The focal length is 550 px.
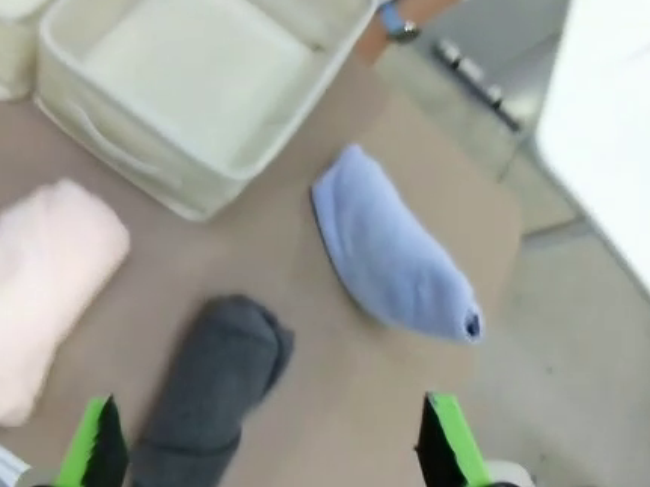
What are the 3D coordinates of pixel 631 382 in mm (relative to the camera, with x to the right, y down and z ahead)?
(1510, 669, 2339)

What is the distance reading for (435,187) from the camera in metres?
0.685

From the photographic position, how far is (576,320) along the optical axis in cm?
218.6

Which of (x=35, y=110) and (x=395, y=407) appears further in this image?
(x=395, y=407)

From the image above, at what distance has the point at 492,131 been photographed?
6.863 feet

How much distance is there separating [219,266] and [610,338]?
2309 mm

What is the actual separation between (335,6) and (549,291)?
1869mm

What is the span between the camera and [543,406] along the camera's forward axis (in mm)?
2004

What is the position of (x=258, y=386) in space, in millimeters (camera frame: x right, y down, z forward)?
(-56, 124, 461)

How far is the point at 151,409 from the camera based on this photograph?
47.4 cm

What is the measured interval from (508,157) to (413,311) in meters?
1.800

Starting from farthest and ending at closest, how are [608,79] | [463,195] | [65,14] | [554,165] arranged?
[608,79] > [554,165] > [463,195] > [65,14]

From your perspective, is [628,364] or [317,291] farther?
[628,364]

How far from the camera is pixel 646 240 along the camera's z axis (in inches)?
36.94

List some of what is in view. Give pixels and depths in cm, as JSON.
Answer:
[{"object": "dark grey roll", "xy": [210, 400], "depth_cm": 43.1}]

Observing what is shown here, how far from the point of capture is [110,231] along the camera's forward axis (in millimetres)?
426

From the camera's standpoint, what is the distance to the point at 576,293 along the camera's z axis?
2212 millimetres

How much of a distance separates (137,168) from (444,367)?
0.415 metres
